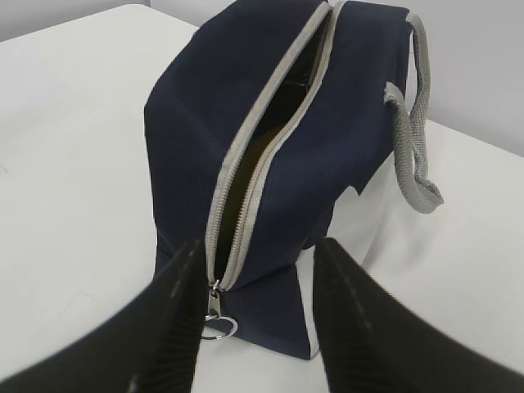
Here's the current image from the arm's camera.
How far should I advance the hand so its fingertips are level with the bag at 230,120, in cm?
roughly 10.9 cm

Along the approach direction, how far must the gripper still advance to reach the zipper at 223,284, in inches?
roughly 3.5 in

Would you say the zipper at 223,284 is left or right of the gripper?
left

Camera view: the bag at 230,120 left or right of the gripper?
left

